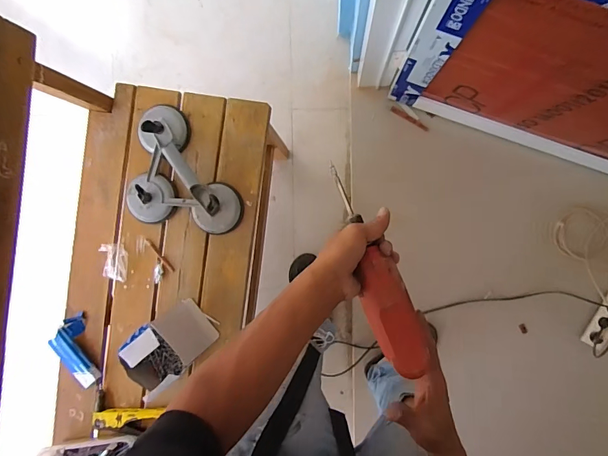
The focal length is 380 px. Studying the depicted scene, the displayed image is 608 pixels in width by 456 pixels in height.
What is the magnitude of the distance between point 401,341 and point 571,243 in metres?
1.009

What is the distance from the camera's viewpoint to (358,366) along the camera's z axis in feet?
4.061

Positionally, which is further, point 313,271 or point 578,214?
point 578,214

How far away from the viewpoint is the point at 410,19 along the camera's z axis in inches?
30.36

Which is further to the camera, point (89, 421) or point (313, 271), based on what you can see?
point (89, 421)

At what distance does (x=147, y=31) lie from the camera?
1278 mm

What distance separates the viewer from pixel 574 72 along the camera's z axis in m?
0.712

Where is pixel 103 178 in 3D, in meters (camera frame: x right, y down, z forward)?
(-0.444, -0.110, 0.864)

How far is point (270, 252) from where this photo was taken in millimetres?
1245

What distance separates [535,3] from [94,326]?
105.8 cm

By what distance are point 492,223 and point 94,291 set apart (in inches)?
51.70

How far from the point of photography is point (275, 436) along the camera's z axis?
558mm

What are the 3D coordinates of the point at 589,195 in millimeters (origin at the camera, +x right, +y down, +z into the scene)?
(950, -106, 1196)

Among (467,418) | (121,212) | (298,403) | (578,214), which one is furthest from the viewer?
(467,418)

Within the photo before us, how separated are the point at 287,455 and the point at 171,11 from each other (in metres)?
1.342

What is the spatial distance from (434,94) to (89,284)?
99.3 centimetres

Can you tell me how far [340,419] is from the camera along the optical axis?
647 millimetres

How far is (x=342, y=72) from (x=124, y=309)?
93.1 cm

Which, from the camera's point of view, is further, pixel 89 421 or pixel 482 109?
pixel 482 109

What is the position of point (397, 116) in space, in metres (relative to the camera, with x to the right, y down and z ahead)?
(0.312, -0.369, 1.224)

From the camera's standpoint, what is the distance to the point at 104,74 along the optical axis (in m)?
1.251

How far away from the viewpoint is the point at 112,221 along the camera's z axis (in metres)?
0.866

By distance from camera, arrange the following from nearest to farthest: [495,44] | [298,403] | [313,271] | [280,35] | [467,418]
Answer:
[313,271]
[298,403]
[495,44]
[280,35]
[467,418]
